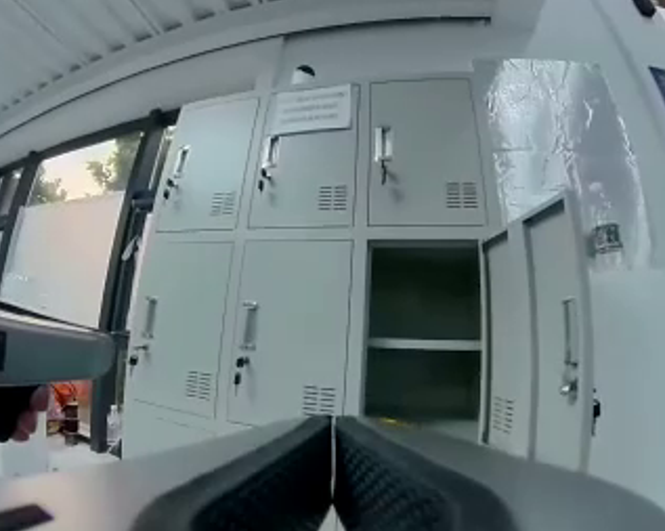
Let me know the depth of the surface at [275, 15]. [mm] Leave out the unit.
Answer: 1386
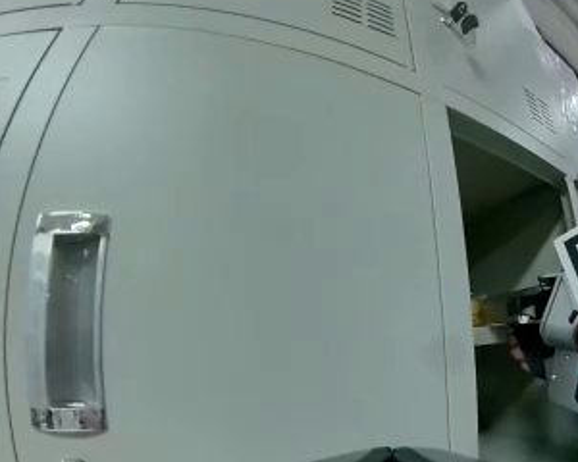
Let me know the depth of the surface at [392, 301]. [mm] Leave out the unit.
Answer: 170
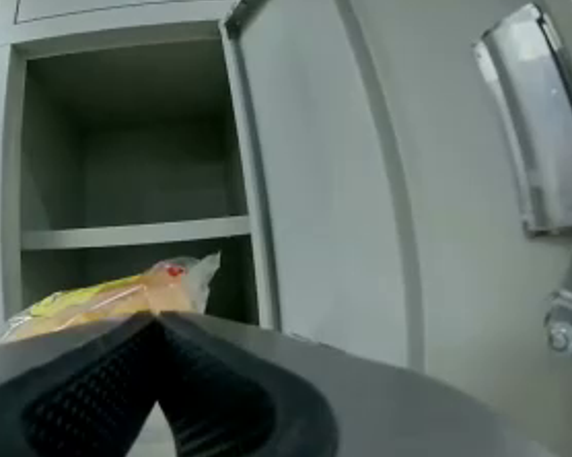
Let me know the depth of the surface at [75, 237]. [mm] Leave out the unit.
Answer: 274
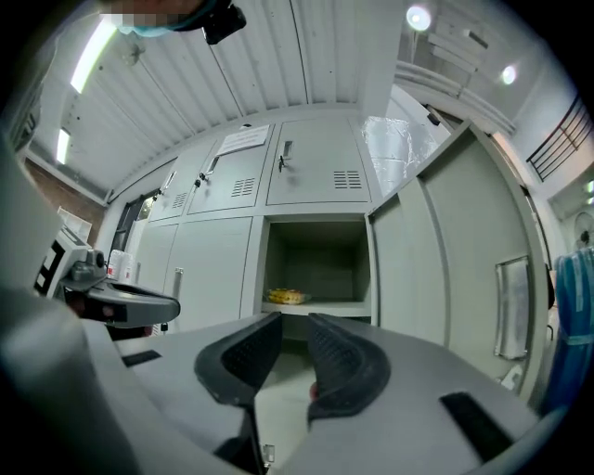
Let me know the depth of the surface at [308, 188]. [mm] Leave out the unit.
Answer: 336
